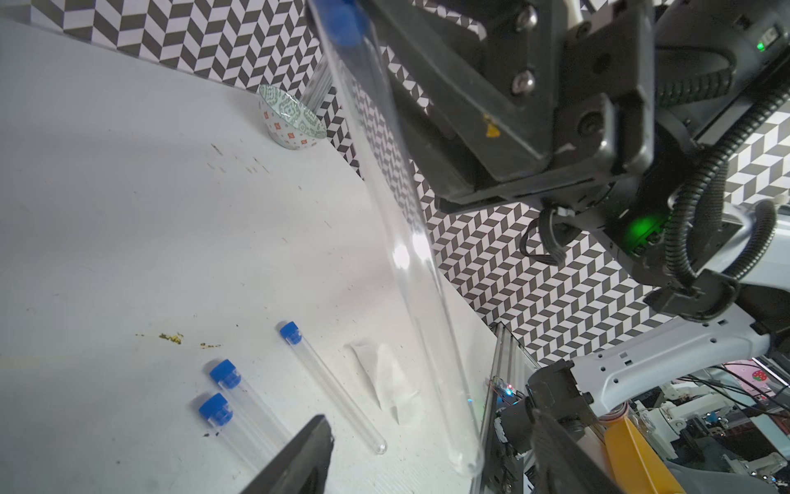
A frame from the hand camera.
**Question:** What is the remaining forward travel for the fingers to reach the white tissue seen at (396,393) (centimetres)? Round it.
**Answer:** Projected onto the approach axis, the distance from the fingertips to the white tissue seen at (396,393) comes to 18 centimetres.

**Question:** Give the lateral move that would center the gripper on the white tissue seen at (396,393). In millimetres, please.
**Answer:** Lining my fingers up with the white tissue seen at (396,393) takes a sideways move of 23 millimetres left.

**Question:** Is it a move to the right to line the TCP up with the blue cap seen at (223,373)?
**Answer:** no

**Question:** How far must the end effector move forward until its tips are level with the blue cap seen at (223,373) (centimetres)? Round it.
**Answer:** In the gripper's forward direction, the gap from the tips to the blue cap seen at (223,373) measures 10 centimetres.

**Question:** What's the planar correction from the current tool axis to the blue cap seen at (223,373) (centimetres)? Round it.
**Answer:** In the end effector's frame, pointing the fingers straight at the blue cap seen at (223,373) calls for a shift of 16 centimetres left and 9 centimetres down.

